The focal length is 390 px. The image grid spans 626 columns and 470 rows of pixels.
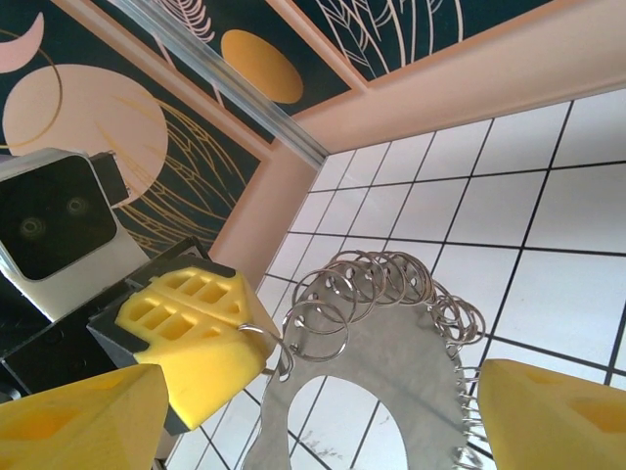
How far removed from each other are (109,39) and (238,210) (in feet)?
1.26

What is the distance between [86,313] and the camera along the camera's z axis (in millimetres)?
162

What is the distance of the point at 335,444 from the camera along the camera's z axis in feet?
1.48

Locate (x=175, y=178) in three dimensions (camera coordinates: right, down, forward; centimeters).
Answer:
(-26.9, -11.8, 75.7)

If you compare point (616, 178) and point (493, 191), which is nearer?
point (616, 178)

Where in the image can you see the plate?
(391,383)

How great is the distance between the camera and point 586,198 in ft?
1.25

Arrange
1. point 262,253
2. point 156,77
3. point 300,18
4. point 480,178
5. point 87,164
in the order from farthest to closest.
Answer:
point 262,253 > point 156,77 > point 300,18 > point 480,178 > point 87,164

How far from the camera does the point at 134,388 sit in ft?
0.26

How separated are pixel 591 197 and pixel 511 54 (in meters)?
0.21

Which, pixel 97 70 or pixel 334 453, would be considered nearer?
pixel 334 453

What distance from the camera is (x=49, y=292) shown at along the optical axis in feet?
0.54

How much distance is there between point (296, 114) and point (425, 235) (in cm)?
44.2

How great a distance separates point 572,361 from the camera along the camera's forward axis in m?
0.32

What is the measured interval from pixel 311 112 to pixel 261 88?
0.377 feet

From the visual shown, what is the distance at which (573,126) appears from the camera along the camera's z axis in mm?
431

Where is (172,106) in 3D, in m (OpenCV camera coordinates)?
(-0.272, -0.258, 0.747)

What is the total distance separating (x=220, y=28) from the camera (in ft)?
2.23
